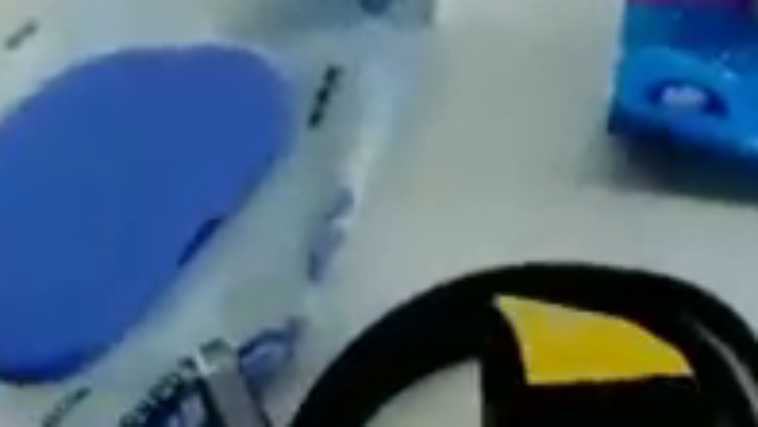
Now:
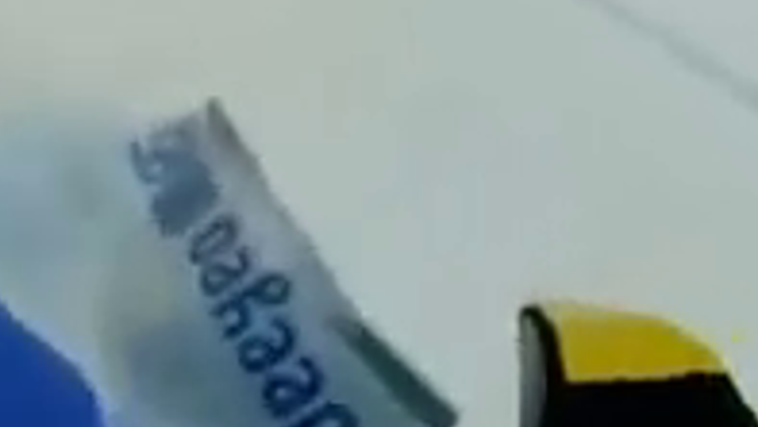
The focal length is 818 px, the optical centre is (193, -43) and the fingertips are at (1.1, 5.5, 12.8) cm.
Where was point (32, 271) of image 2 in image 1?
[164, 24]
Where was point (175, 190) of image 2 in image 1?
out of view
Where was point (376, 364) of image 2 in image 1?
out of view
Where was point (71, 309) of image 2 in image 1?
[201, 28]
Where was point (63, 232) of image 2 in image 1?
[164, 1]
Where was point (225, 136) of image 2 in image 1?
out of view
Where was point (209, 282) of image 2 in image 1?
out of view
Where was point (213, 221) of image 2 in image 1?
out of view
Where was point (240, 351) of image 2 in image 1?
out of view
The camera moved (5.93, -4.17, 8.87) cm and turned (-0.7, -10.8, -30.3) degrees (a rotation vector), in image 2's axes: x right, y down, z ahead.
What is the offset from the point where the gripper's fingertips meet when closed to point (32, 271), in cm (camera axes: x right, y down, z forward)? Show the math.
In image 1: (164, 24)
Lens distortion: noticeable, but triangulation still works here
With the camera's turn undone = (164, 24) rotated by (0.7, 10.8, 30.3) degrees = (284, 31)
Parallax in x = 284 - 32 = 252 px
Pixels from centre = 284 - 193 = 91 px
Depth = (focal length × move right - pixels from centre × move ahead) / parallax = (818 × 5.93 - 91 × 8.87) / 252 = (4850.74 - 807.17) / 252 = 4043.57 / 252 = 16.0 cm
Right of the camera ≈ -3.4 cm
Down from the camera ≈ 6.6 cm
From the fingertips = (right, down, depth) - fingertips = (-3.4, 6.6, 16.0) - (1.1, 5.5, 12.8) = (-4.5, 1.1, 3.2) cm
Between the fingers? no
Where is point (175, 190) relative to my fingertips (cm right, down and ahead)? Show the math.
In image 1: out of view, so can't triangulate
Estimated depth ≈ 17.2 cm
Right of the camera ≈ -0.4 cm
Down from the camera ≈ 5.1 cm
From the fingertips = (right, down, depth) - fingertips = (-0.4, 5.1, 17.2) - (1.1, 5.5, 12.8) = (-1.5, -0.4, 4.4) cm
Between the fingers? no
